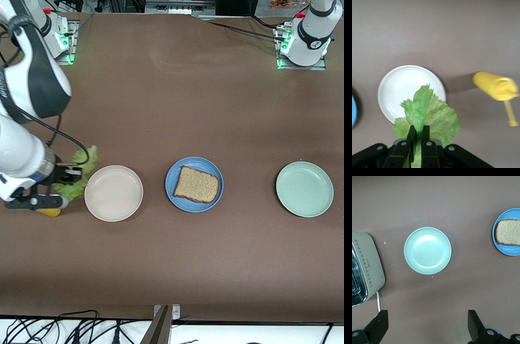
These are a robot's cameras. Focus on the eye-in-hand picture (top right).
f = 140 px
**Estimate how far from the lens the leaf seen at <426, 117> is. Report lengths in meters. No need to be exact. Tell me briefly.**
0.16 metres or so.

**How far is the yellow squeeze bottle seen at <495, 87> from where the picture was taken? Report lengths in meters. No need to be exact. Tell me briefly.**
Maybe 0.27 metres.

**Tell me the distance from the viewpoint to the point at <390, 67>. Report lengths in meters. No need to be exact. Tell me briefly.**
Roughly 0.41 metres from the viewpoint.

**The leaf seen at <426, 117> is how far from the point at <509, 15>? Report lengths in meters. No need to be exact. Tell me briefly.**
Straight line: 0.39 metres.

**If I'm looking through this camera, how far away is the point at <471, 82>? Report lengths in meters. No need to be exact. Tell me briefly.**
0.42 metres.

